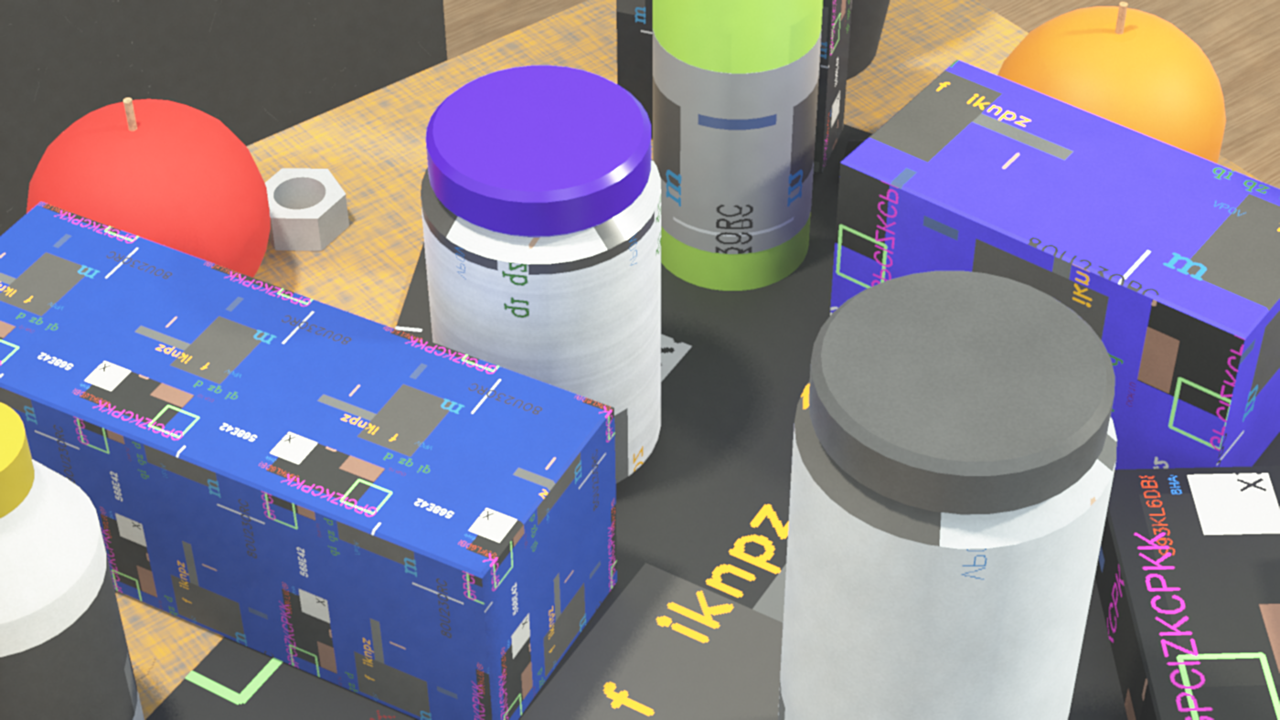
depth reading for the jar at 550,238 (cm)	60.1
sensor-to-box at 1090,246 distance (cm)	63.5
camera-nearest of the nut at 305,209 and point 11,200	nut at 305,209
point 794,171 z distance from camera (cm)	71.2
